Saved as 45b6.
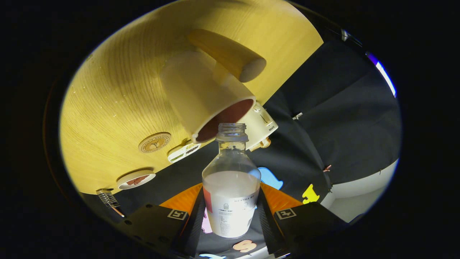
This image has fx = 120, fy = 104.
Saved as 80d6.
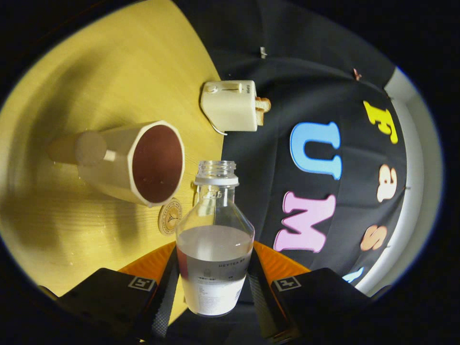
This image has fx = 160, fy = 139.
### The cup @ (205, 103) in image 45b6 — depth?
The depth is 3.2 inches.

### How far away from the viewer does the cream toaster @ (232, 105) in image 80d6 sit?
Maybe 15.6 inches.

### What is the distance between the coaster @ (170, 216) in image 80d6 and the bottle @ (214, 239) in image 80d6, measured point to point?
approx 8.5 inches

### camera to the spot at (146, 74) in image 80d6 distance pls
Approximately 7.5 inches.

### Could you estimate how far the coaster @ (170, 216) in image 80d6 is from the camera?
Estimated at 10.8 inches.

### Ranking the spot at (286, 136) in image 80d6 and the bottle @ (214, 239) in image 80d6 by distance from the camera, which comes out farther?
The spot at (286, 136) in image 80d6 is further.

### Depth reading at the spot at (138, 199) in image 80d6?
Roughly 3.5 inches.

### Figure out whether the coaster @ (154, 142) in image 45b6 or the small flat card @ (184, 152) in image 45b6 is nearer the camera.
Pretty sure it's the coaster.

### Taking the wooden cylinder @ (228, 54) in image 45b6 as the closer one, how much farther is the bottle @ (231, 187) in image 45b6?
1.4 inches, approximately.

